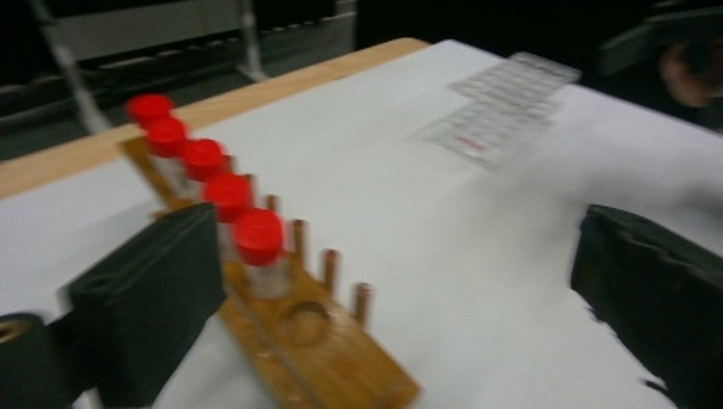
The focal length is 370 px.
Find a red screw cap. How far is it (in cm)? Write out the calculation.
Pixel: (149, 106)
Edge pixels: (130, 116), (168, 98)
Apparent size = √((168 − 130)² + (116 − 98)²) = 42 px
True size ≈ 2.2 cm
Depth = focal length × true size / apparent size = 370 × 2.2 / 42 = 19.4 cm
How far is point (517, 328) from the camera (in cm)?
26.5
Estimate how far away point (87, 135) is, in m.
1.45
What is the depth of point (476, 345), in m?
0.25
